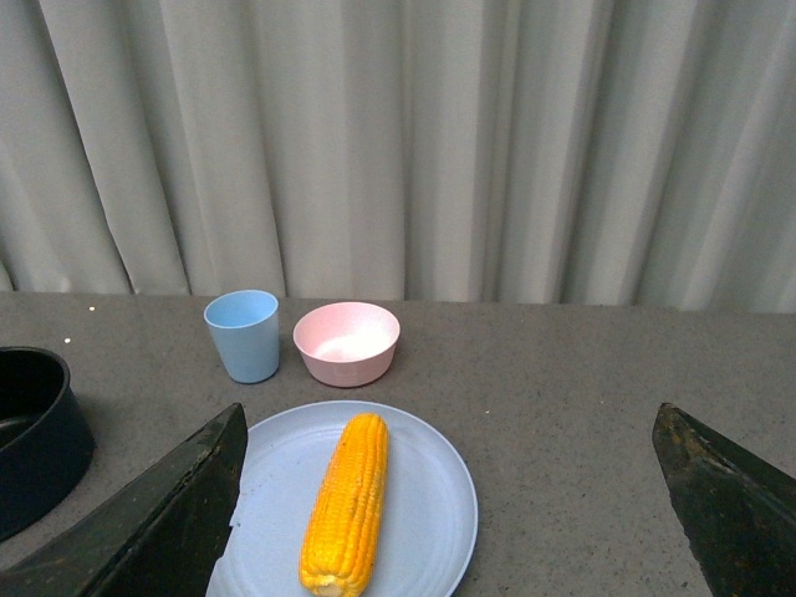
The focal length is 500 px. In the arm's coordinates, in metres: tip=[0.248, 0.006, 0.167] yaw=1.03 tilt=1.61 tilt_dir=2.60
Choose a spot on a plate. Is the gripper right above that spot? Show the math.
Plate: at (429, 522)
Spot straight below the gripper: below the image
Gap right in the image ≈ 0.008 m
Gap up in the image ≈ 0.185 m
Image right, in the arm's axes = (cos(yaw), sin(yaw)) = (cos(1.03), sin(1.03)) = (0.515, 0.857)
Image up, in the arm's axes = (-sin(yaw), cos(yaw)) = (-0.857, 0.515)
Move = gap right × image right + gap up × image up = 0.008 × (0.515, 0.857) + 0.185 × (-0.857, 0.515) = (-0.154, 0.102) m
Goal = tip + move = (0.248, 0.006) + (-0.154, 0.102) = (0.094, 0.108) m
Distance to move = √((-0.154)² + 0.102²) = 0.185 m
Lined up (within 0.02 m)? 0.185 ≥ 0.02, so no
